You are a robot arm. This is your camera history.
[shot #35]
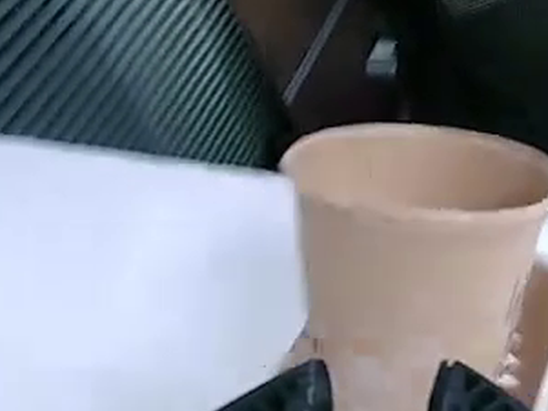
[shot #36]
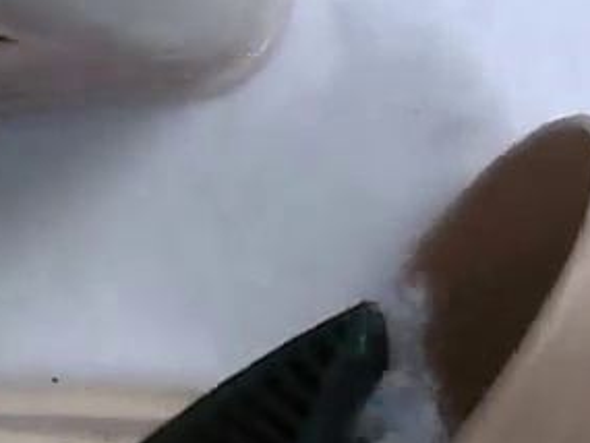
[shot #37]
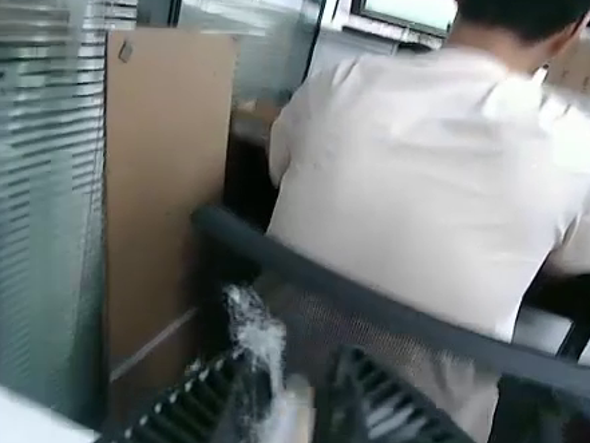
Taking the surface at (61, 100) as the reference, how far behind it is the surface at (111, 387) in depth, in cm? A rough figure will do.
Just about 24 cm.

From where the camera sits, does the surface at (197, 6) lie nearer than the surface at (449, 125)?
no

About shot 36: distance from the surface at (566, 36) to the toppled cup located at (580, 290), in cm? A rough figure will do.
It comes to 8 cm.

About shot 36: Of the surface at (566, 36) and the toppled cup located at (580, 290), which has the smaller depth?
The toppled cup located at (580, 290), I think.

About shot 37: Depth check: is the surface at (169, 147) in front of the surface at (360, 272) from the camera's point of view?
no

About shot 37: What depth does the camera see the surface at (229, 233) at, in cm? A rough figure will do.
That's 54 cm.

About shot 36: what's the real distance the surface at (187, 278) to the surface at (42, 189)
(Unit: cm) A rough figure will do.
Best guess: 3 cm.

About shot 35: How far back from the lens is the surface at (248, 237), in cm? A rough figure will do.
Maybe 49 cm.

